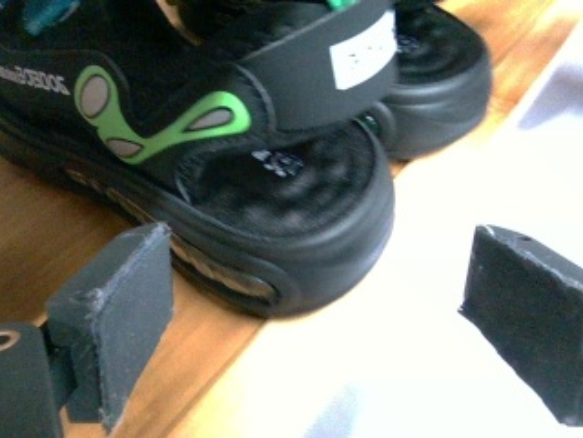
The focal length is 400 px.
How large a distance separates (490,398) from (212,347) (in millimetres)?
87

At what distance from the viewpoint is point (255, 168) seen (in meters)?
0.119

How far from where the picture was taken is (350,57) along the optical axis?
0.324 feet

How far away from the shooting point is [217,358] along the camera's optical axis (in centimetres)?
11.8

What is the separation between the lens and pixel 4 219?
0.454 feet

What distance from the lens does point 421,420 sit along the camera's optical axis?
0.384 ft

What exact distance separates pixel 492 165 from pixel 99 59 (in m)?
0.155

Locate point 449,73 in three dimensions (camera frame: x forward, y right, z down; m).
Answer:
(0.143, 0.057, -0.052)

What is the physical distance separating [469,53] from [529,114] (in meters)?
0.064

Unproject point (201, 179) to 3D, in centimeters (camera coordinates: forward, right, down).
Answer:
(11.5, -2.6, -1.1)

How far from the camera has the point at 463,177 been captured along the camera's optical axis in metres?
0.165

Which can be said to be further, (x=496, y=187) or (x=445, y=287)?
(x=496, y=187)

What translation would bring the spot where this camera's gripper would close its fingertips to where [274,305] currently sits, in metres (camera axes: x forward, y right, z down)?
(0.005, -0.013, 0.019)

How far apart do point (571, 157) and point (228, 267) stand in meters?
0.162

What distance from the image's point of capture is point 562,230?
15.6cm

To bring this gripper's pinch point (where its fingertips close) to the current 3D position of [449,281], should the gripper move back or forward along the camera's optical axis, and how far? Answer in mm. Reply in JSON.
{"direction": "forward", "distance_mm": 28}

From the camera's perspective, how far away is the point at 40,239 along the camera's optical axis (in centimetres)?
13.5

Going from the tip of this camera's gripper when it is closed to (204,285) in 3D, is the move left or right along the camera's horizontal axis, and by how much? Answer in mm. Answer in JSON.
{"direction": "left", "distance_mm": 36}

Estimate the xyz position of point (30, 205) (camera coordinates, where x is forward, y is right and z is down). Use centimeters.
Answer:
(14.2, -9.6, -0.5)

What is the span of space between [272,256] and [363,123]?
61mm

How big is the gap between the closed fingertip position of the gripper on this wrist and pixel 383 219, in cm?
2.2

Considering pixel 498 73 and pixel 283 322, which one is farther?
pixel 498 73

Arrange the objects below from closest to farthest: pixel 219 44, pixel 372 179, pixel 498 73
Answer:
pixel 219 44 < pixel 372 179 < pixel 498 73

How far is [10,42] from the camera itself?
4.45 inches

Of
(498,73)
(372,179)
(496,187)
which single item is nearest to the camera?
(372,179)

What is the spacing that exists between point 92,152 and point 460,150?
14.5 cm
